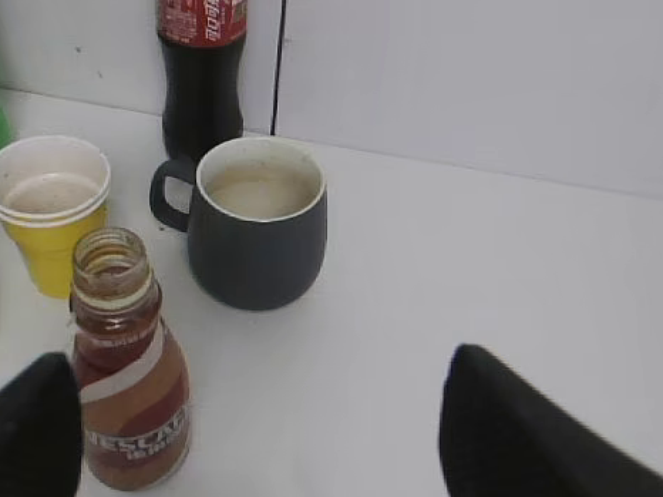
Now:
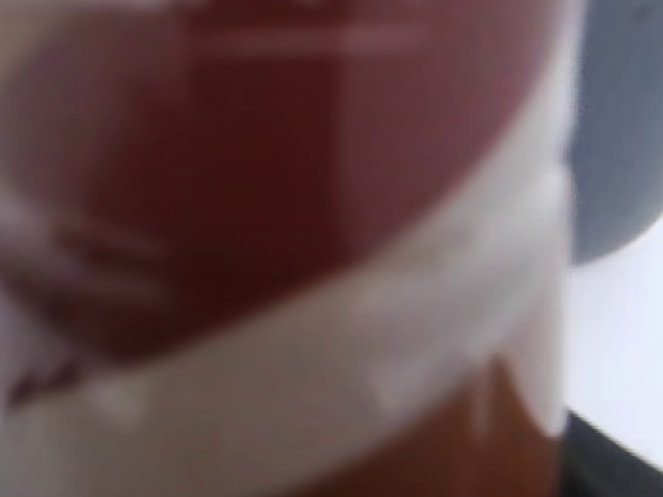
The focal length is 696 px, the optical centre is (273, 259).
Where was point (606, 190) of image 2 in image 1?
[274, 283]
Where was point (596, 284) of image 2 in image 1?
[285, 313]
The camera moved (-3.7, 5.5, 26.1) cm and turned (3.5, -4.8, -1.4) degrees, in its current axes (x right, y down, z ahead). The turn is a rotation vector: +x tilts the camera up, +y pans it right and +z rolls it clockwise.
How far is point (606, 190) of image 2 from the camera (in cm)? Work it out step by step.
Match in image 1: (274, 283)
Lens distortion: small
Without the rotation = (274, 283) rotated by (-3.5, 4.8, 1.4) degrees = (331, 327)
Parallax in x = 331 - 606 = -275 px
Pixels from centre = 331 - 273 = 58 px
Depth = (focal length · move right - pixels from centre · move ahead) / parallax = (696 · (-3.7) - 58 · 26.1) / (-275) = (-2575.2 - 1513.8) / (-275) = -4089 / (-275) = 14.9 cm
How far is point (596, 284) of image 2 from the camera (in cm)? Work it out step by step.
Match in image 1: (285, 313)
Lens distortion: small
Without the rotation = (285, 313) rotated by (-3.5, 4.8, 1.4) degrees = (342, 357)
Parallax in x = 342 - 596 = -254 px
Pixels from centre = 342 - 273 = 69 px
Depth = (focal length · move right - pixels from centre · move ahead) / parallax = (696 · (-3.7) - 69 · 26.1) / (-254) = (-2575.2 - 1800.9) / (-254) = -4376.1 / (-254) = 17.2 cm
